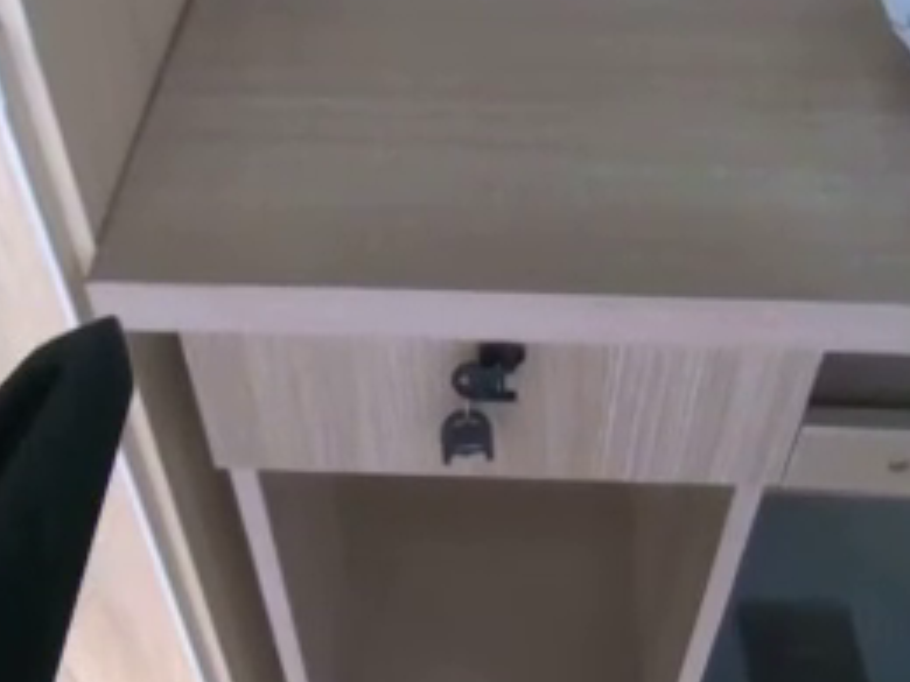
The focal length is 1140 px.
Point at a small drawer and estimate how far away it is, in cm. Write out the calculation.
Location: (327, 407)
Edges: (202, 401), (801, 418)
Apparent size = √((801 - 202)² + (418 - 401)²) = 599 px
Real size ≈ 28.9 cm
Depth = focal length · real size / apparent size = 1140 · 28.9 / 599 = 55.0 cm
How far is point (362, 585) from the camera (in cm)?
104.1
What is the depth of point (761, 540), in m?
1.193
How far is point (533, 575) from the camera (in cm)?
105.1
